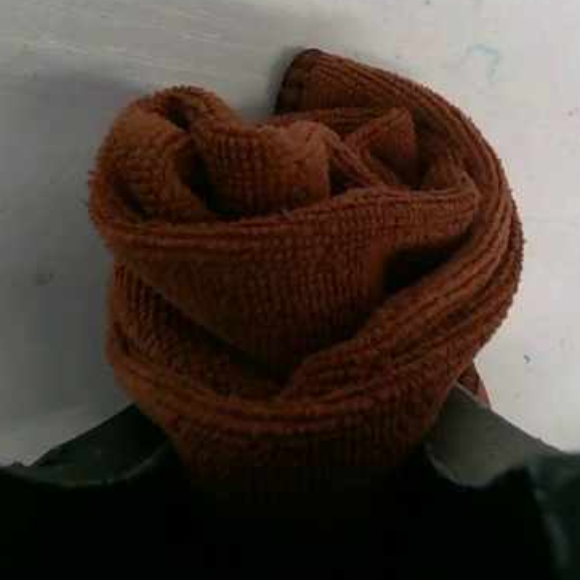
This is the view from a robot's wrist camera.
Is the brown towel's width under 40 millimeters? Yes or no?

No

